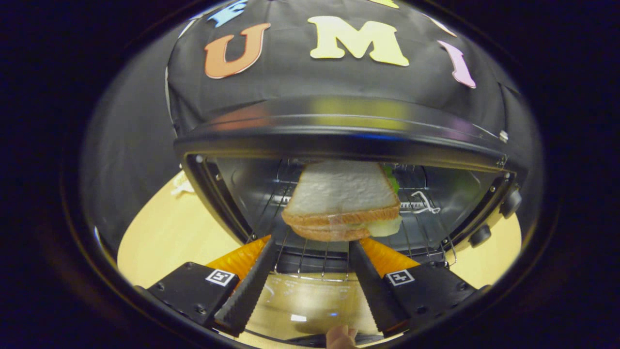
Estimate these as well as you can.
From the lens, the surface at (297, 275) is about 15.9 centimetres away.
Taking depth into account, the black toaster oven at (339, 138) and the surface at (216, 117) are 64.5 centimetres apart.
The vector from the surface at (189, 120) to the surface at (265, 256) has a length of 76.6 centimetres.
